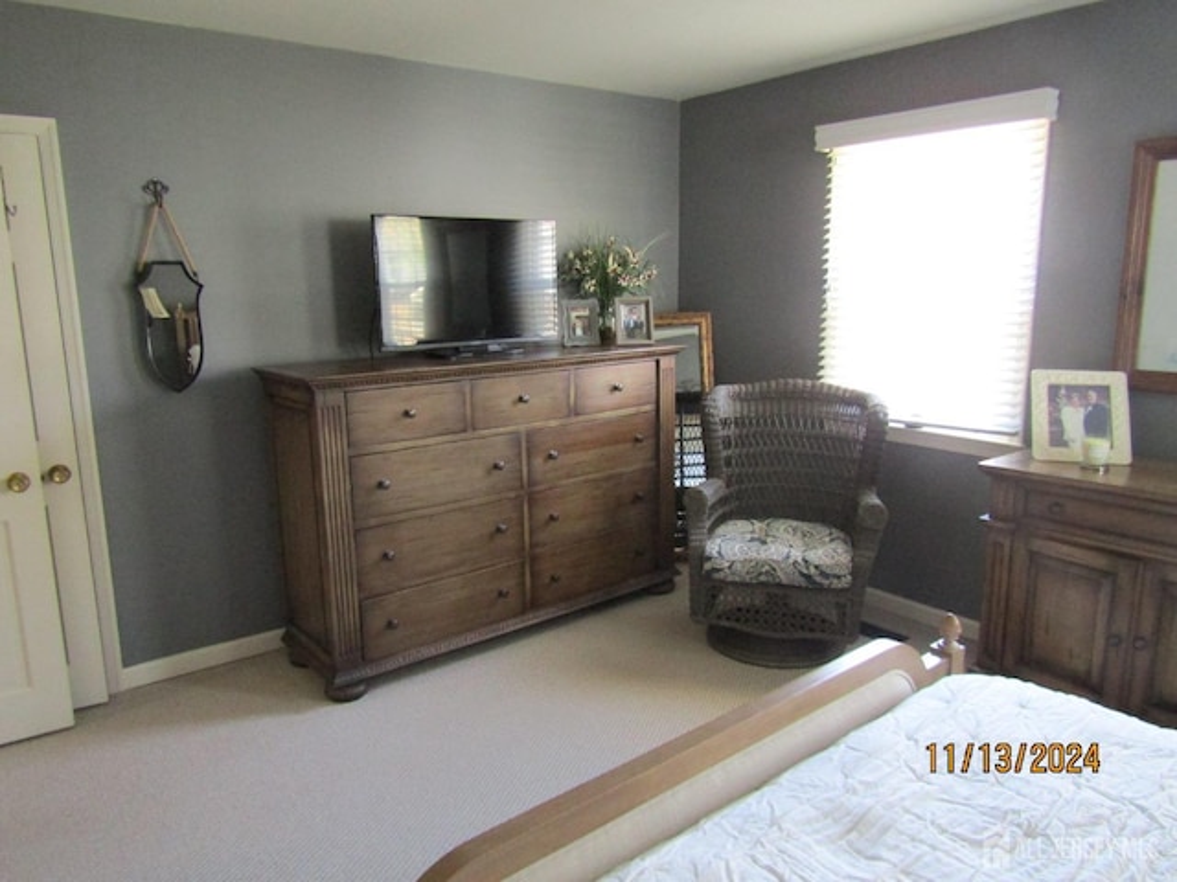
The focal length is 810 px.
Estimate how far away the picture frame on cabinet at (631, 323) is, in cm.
401.6
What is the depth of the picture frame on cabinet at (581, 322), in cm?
398.8
